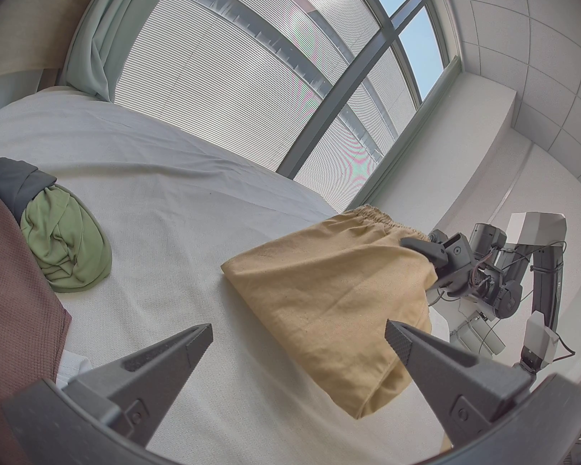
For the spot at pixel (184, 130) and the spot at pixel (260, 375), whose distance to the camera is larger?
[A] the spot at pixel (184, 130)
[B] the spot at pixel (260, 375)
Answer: A
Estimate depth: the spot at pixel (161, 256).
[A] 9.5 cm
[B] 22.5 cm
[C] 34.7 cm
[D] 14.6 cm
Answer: B
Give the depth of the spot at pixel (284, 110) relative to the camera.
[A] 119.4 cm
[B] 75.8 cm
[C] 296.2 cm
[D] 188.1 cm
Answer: A
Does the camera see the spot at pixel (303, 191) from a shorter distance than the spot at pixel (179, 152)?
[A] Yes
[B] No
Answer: B
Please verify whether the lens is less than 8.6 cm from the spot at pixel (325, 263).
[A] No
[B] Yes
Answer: A
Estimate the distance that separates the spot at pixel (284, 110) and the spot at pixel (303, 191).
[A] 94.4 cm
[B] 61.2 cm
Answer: B
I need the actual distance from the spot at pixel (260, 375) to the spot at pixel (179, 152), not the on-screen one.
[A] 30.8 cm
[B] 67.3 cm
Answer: B
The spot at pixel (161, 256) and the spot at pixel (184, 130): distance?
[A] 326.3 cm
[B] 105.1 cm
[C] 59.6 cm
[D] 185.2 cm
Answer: B
